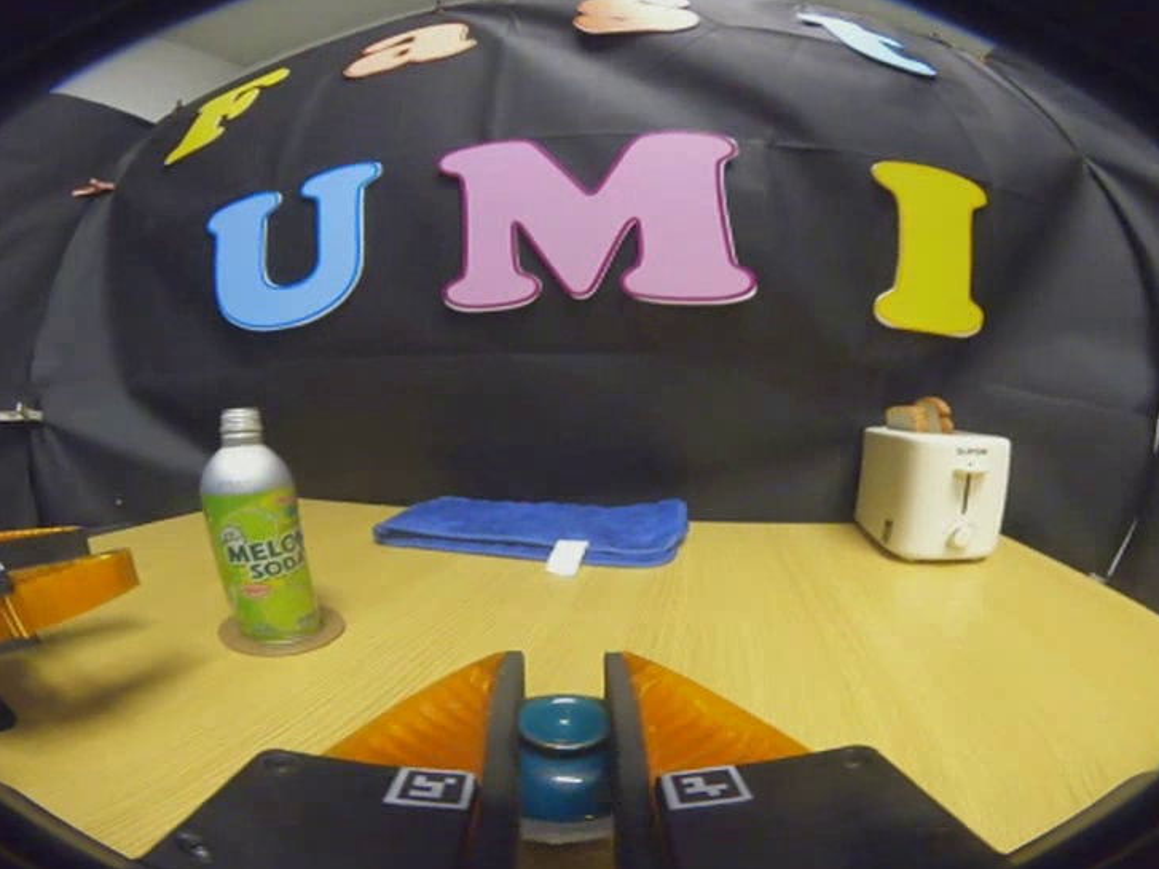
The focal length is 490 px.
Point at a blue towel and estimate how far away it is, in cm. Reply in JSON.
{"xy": [633, 534], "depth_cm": 51.3}
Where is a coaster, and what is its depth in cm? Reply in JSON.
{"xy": [236, 638], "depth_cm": 26.2}
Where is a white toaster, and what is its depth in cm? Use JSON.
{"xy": [931, 483], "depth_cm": 35.5}
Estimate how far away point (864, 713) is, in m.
0.188
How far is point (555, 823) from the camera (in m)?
0.087
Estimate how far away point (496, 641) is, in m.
0.304
